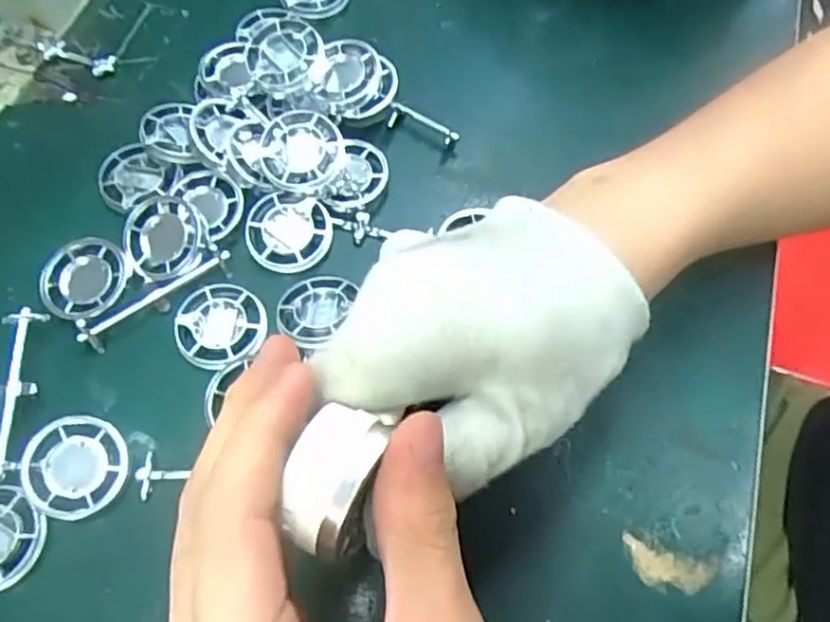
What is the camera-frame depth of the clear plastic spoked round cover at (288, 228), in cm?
31.1
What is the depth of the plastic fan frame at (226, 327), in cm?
29.4
